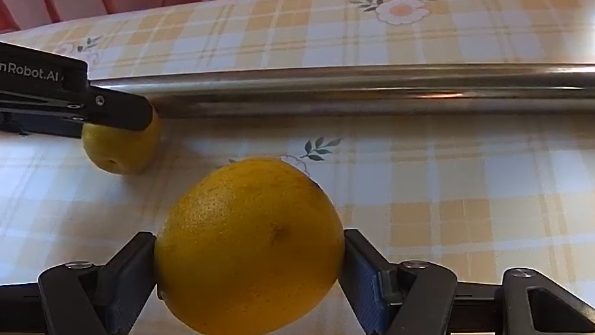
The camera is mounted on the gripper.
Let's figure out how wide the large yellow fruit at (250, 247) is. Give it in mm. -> Roughly 50 millimetres.
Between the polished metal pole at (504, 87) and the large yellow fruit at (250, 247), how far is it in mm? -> Around 188 millimetres.
